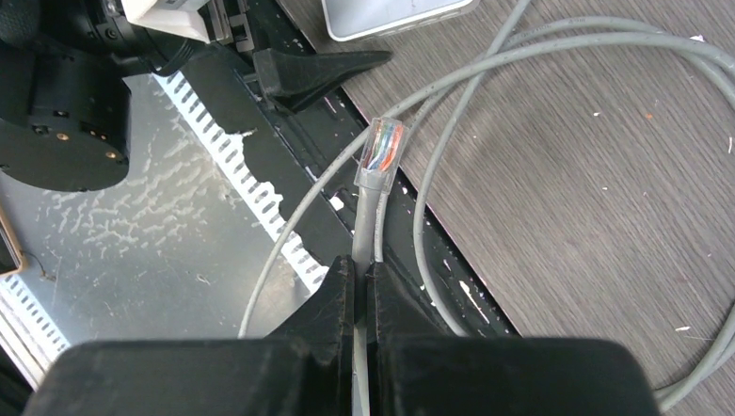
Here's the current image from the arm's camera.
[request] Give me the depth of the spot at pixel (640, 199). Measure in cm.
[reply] 26.3 centimeters from the camera.
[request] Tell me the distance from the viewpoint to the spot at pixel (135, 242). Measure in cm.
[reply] 41.7 centimeters or so.
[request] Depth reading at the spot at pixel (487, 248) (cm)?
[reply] Estimated at 30.3 centimeters.
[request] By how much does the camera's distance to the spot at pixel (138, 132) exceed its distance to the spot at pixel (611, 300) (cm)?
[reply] Roughly 10.2 centimeters.
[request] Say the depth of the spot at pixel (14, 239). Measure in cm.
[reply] Depth: 47.6 centimeters.
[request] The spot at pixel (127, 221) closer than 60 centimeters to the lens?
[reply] Yes
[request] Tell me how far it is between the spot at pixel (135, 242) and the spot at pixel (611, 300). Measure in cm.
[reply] Approximately 43.3 centimeters.
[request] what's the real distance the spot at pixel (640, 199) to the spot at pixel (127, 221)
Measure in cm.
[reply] About 45.0 centimeters.
